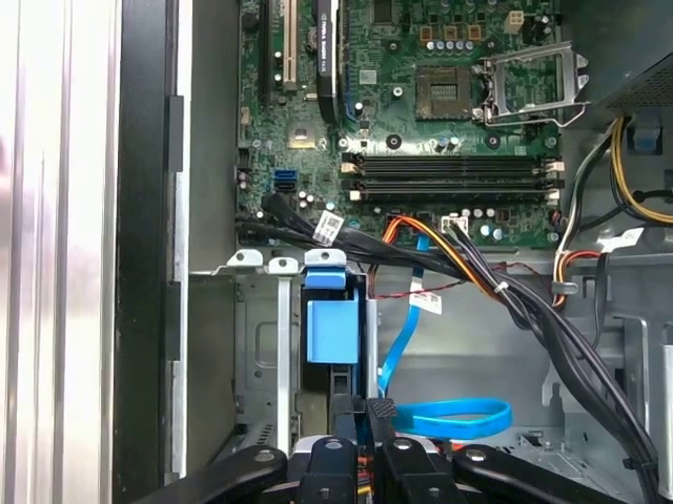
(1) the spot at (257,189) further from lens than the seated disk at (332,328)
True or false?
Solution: true
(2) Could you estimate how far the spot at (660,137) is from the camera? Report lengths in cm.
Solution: 31.9
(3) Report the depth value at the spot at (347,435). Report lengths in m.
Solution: 0.131
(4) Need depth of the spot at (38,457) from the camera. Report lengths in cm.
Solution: 33.9
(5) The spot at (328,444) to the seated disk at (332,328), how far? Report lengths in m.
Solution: 0.063
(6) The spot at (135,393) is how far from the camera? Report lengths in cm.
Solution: 16.1
